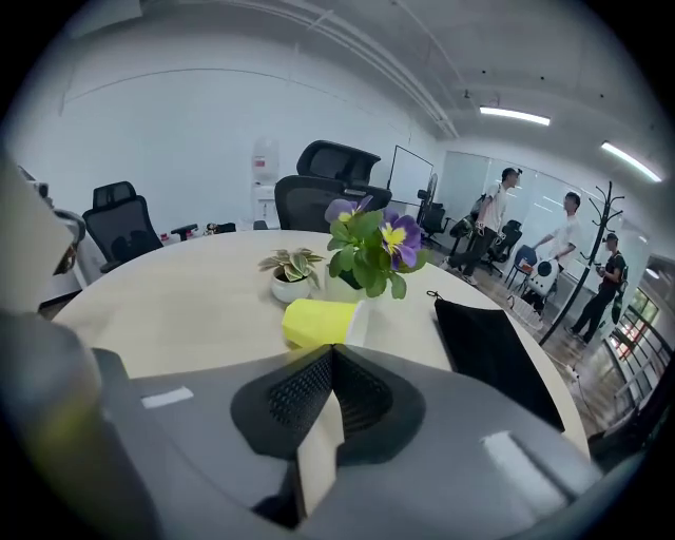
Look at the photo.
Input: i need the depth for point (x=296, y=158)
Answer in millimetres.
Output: 1648 millimetres
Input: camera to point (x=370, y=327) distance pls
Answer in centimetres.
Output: 21.1 centimetres
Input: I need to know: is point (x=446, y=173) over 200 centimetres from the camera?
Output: yes
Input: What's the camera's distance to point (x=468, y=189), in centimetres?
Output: 290.0 centimetres
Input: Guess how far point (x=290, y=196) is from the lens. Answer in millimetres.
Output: 508 millimetres
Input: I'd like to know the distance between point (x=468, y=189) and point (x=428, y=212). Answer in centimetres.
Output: 122.5 centimetres
